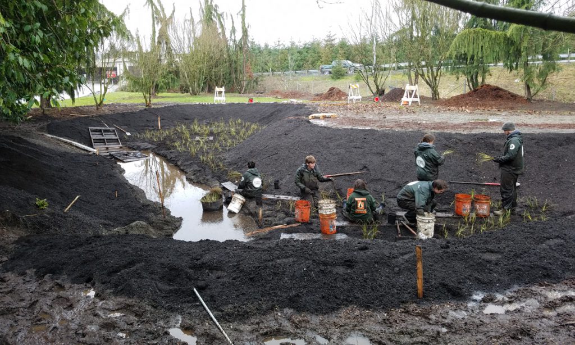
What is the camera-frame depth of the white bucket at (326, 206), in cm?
722.7
